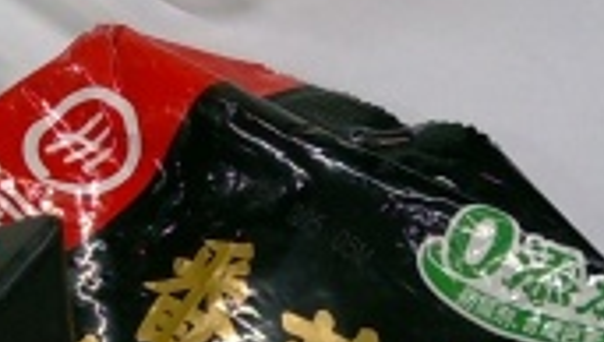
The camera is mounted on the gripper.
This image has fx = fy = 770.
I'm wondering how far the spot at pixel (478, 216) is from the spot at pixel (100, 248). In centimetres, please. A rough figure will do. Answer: About 7 cm.
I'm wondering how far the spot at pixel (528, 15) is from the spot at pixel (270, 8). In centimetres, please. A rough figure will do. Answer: About 8 cm.
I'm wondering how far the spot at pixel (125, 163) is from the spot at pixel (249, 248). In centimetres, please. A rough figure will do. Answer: About 4 cm.
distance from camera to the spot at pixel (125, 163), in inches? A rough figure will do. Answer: I'd say 6 in.
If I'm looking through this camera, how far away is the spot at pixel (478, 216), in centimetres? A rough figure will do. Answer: 13 cm, roughly.
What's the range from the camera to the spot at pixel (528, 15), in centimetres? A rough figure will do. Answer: I'd say 24 cm.
